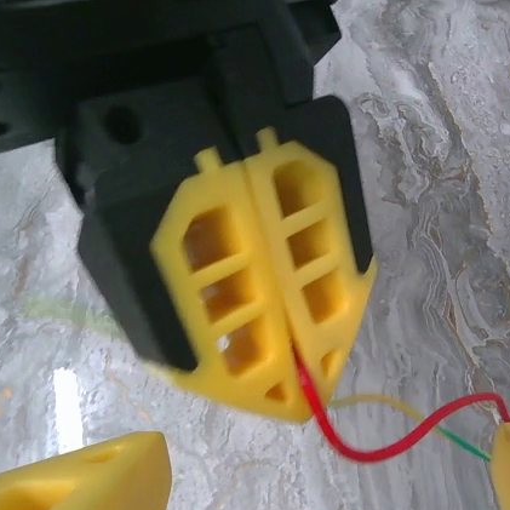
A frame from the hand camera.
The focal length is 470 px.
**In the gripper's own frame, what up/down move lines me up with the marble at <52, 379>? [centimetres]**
down: 8.1

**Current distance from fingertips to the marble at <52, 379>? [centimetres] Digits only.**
20.4

